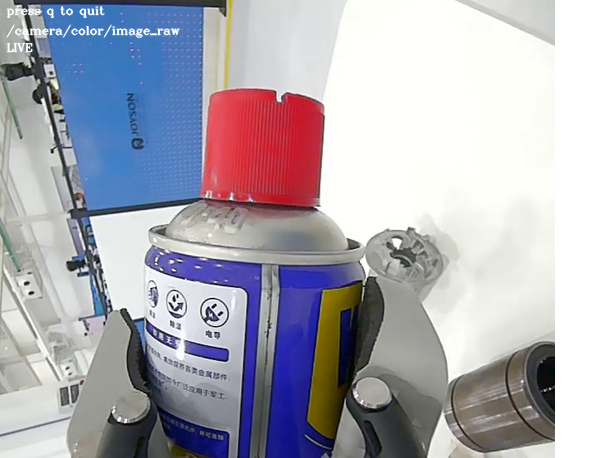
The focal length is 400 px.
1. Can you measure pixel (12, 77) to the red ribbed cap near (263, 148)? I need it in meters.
5.78 m
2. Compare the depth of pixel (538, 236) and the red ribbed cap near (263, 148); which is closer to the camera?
The red ribbed cap near (263, 148)
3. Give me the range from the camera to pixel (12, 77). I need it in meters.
4.75 m
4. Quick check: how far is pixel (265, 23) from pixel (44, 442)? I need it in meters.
4.03 m
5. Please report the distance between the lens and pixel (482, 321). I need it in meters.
0.27 m
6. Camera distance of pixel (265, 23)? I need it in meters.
2.23 m
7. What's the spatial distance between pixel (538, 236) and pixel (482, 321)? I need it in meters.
0.08 m
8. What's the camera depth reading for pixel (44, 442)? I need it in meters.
3.55 m
